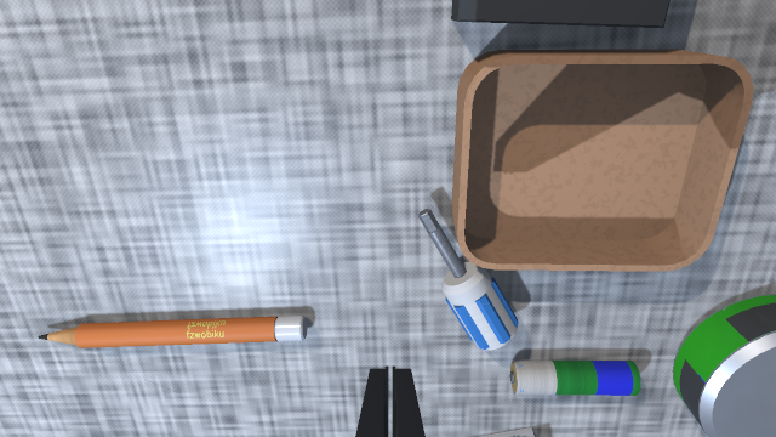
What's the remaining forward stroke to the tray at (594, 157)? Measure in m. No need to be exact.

Approx. 0.09 m

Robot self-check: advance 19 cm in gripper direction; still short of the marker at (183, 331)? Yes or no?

No

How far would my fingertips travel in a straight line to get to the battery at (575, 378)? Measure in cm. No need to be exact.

Approx. 14 cm

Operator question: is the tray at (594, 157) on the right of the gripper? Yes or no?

Yes

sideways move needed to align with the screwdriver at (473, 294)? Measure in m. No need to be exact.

0.04 m right

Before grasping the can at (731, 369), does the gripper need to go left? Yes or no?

No

